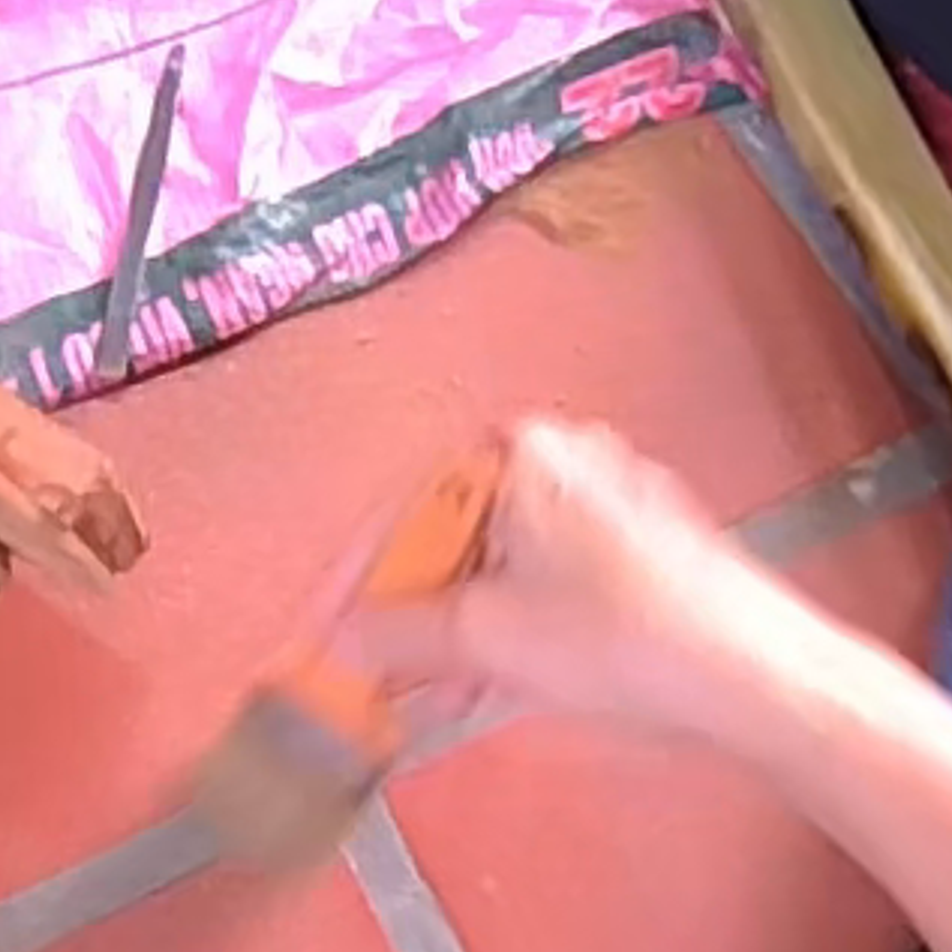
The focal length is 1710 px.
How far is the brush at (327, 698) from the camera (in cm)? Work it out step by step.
Edge pixels: (501, 456), (218, 853)
True size parallel to the image plane ~ 13.5 cm
Size in the image = sqrt((501 - 218)**2 + (853 - 456)**2) = 488 px
Depth = focal length * true size / size in the image = 1710 * 13.5 / 488 = 47.3 cm
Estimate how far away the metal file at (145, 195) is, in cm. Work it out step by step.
Edge pixels: (172, 48), (106, 386)
True size parallel to the image plane ~ 12.3 cm
Size in the image = sqrt((172 - 106)**2 + (386 - 48)**2) = 344 px
Depth = focal length * true size / size in the image = 1710 * 12.3 / 344 = 61.1 cm
